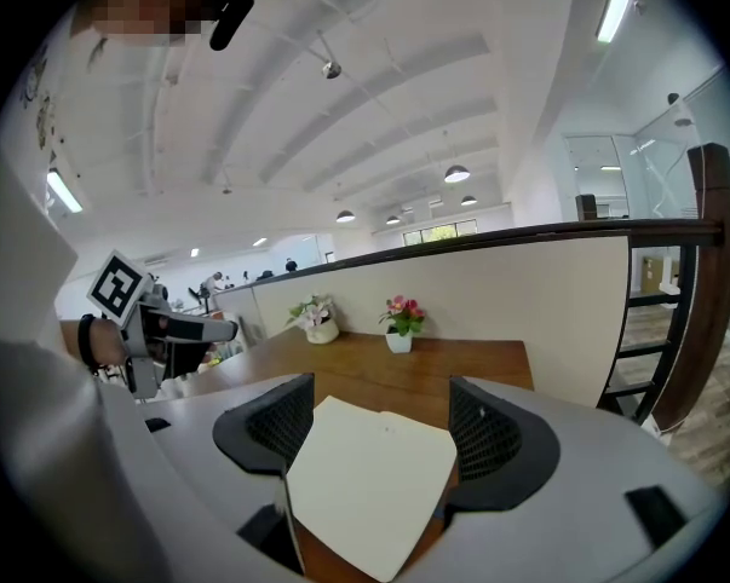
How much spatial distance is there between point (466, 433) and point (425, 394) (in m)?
0.301

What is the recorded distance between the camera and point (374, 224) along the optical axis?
5.837 m

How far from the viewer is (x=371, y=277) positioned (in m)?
0.597

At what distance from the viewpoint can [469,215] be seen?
4.322m

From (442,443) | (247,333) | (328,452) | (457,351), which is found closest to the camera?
(442,443)

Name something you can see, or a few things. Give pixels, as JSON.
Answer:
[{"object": "notebook", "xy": [367, 488]}]

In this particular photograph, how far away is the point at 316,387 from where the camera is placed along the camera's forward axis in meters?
0.420

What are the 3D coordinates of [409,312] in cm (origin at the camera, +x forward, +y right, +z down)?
(45.3, 11.4, 5.4)

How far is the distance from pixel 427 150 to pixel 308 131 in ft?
8.862

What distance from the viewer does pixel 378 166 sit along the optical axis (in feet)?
13.245

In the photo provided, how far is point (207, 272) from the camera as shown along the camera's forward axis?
419.8 cm

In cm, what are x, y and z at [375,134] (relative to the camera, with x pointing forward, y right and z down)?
(305.8, 18.1, -324.6)

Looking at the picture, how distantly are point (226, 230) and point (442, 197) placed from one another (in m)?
5.864

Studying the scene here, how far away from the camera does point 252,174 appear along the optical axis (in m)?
3.234

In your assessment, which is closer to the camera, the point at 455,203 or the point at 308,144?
the point at 308,144

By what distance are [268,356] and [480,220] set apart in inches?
212.53

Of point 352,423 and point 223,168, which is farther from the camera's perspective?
point 223,168

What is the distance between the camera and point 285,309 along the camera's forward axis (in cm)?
99.4
